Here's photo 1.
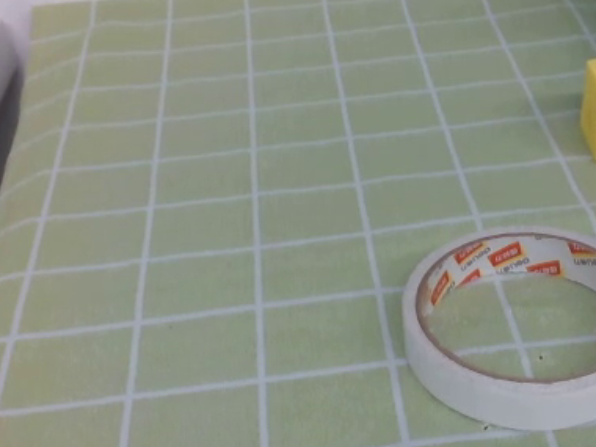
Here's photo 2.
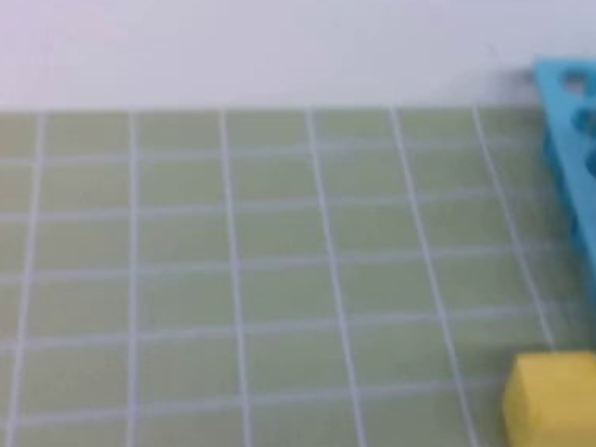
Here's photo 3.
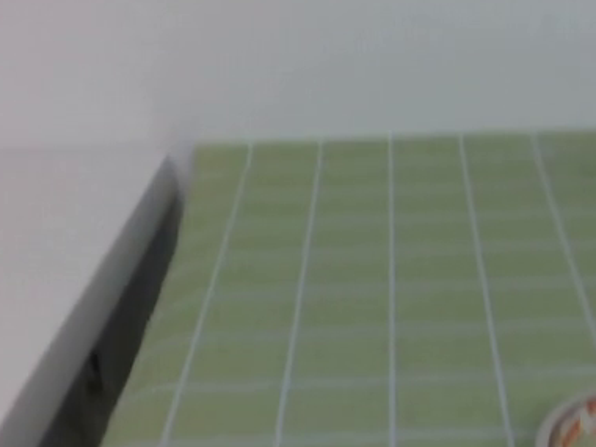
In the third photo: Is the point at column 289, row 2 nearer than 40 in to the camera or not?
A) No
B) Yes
B
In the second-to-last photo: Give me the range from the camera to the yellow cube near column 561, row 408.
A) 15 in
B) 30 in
A
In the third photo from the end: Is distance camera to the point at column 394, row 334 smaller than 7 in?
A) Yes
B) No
B
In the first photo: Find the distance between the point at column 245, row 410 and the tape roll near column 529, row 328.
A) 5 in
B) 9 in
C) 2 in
A
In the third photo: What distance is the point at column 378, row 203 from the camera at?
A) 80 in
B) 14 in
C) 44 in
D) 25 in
D
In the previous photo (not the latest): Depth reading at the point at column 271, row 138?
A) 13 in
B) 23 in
B
